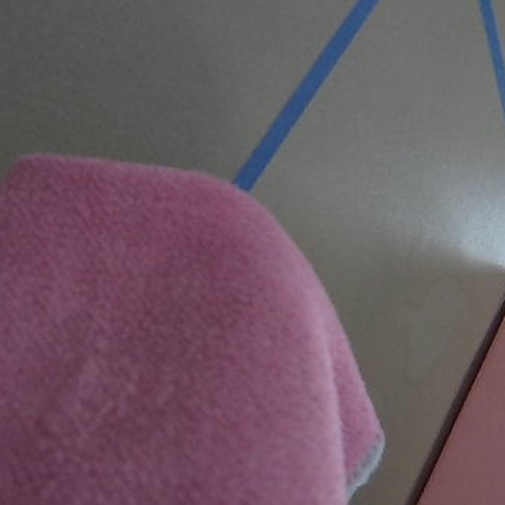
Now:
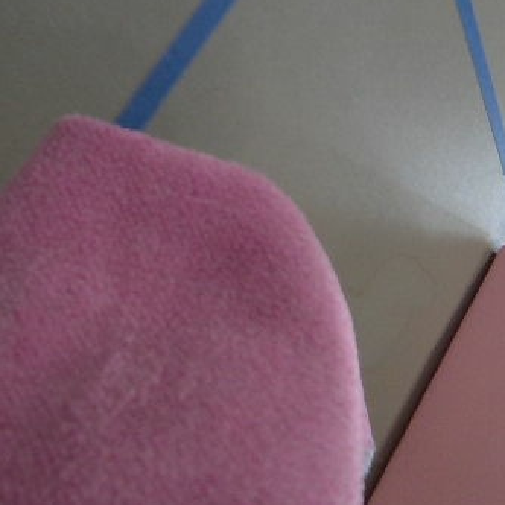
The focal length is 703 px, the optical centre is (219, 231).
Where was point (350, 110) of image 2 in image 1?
[409, 152]
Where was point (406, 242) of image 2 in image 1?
[448, 269]
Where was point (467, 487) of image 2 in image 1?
out of view
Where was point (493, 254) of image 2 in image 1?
out of view
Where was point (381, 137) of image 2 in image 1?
[430, 176]
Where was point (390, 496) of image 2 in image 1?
out of view
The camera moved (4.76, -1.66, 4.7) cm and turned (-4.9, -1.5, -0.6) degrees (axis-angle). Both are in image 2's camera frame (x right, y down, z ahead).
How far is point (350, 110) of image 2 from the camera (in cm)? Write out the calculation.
Match in image 1: (409, 152)
Lens distortion: small
Without the rotation = (409, 152) rotated by (4.9, 1.5, 0.6) degrees = (433, 92)
Disparity in x = 433 - 350 = 83 px
Pixels from centre = 433 - 219 = 214 px
Depth = (focal length * move right - pixels from centre * move ahead) / disparity = (703 * 4.76 - 214 * 4.7) / 83 = (3346.28 - 1005.8) / 83 = 2340.48 / 83 = 28.2 cm
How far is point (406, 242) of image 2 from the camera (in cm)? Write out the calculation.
Match in image 1: (448, 269)
Lens distortion: small
Without the rotation = (448, 269) rotated by (4.9, 1.5, 0.6) degrees = (468, 211)
Disparity in x = 468 - 406 = 62 px
Pixels from centre = 468 - 219 = 249 px
Depth = (focal length * move right - pixels from centre * move ahead) / disparity = (703 * 4.76 - 249 * 4.7) / 62 = (3346.28 - 1170.3) / 62 = 2175.98 / 62 = 35.1 cm
